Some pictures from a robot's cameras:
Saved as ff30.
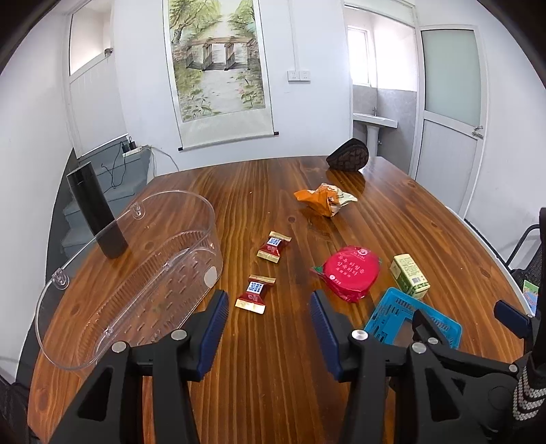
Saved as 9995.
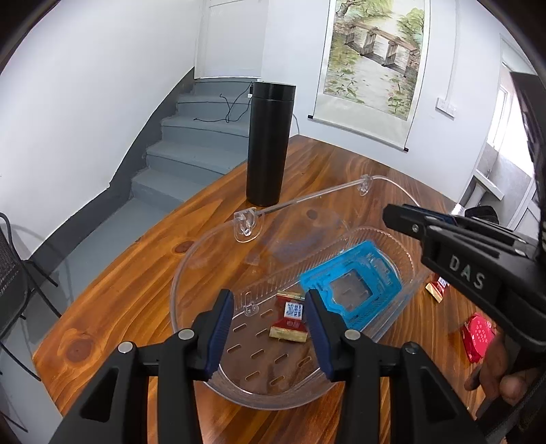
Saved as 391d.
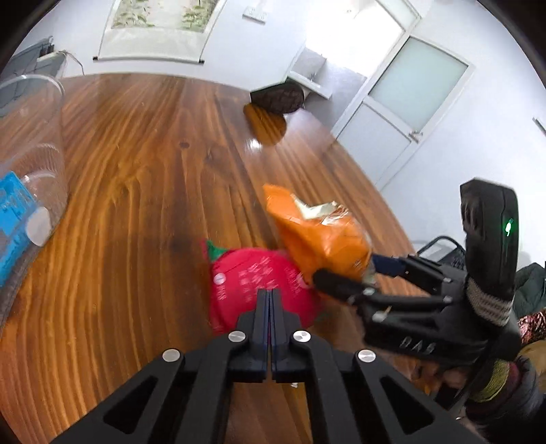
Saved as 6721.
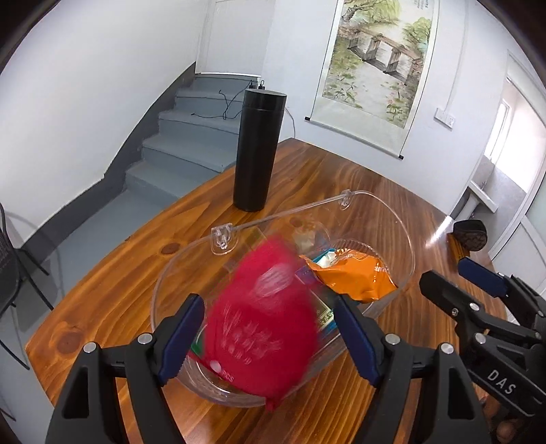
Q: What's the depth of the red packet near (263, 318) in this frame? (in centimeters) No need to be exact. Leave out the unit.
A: 10
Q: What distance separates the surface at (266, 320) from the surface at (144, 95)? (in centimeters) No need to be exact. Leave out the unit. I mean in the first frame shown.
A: 181
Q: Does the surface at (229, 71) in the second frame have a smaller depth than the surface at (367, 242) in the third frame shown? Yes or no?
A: No.
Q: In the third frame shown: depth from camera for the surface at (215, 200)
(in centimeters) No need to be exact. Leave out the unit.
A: 21
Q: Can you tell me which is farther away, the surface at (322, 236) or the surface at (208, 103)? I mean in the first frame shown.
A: surface at (208, 103)
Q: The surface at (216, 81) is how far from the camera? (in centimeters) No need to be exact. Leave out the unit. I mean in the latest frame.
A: 148
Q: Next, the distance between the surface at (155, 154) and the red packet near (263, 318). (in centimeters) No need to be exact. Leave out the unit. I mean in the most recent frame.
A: 179
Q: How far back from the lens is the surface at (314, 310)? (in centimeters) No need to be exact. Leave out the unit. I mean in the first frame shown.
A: 11
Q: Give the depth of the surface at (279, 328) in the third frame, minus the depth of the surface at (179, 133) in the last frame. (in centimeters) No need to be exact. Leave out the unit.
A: -142
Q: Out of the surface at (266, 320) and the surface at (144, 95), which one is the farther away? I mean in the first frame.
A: surface at (144, 95)
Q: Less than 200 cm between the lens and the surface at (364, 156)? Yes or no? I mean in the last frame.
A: Yes.
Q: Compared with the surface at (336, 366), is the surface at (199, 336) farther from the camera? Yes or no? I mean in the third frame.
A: Yes.
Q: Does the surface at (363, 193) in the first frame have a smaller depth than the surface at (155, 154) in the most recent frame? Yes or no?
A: Yes.
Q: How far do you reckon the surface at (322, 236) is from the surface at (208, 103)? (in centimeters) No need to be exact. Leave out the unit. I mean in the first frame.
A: 147
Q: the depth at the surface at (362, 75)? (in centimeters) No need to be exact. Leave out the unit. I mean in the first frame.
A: 187
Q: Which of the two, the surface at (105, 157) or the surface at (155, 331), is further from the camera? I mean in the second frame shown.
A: surface at (105, 157)
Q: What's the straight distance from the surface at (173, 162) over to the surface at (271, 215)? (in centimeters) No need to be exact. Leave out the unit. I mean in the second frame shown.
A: 156
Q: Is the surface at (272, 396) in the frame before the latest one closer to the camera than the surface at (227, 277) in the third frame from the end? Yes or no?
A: Yes.
